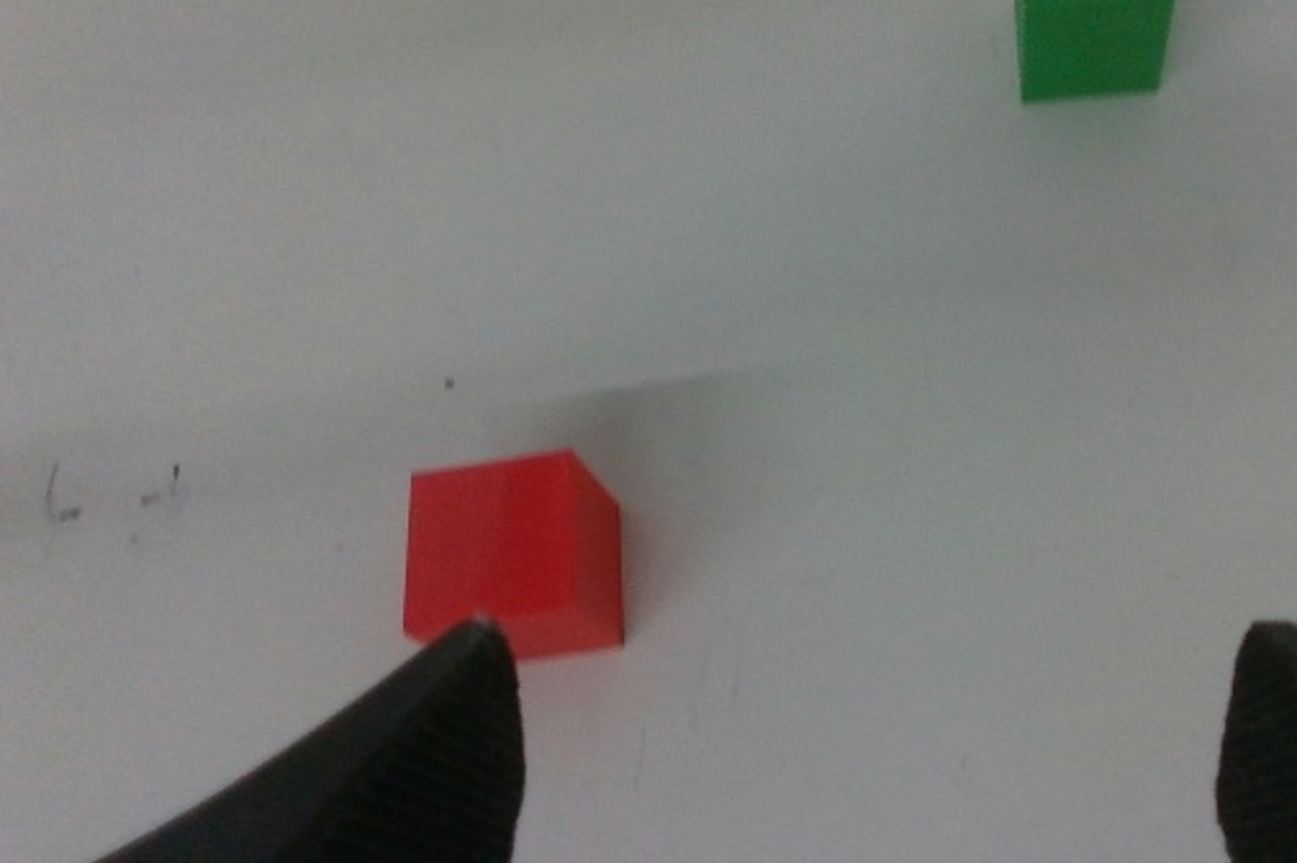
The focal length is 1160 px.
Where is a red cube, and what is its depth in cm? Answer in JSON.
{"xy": [512, 520], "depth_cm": 33.8}
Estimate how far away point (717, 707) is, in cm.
36.2
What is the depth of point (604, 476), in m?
0.399
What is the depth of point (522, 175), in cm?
45.6
